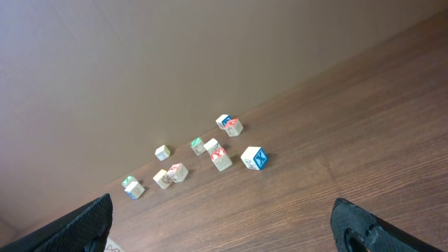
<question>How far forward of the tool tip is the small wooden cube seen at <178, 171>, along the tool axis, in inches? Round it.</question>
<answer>14 inches.</answer>
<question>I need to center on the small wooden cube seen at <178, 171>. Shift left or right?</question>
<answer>Left!</answer>
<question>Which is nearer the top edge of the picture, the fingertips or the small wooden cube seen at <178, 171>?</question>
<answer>The small wooden cube seen at <178, 171>.</answer>
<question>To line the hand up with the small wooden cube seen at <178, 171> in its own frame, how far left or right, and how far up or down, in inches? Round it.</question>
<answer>Left: 4 inches; down: 9 inches.</answer>
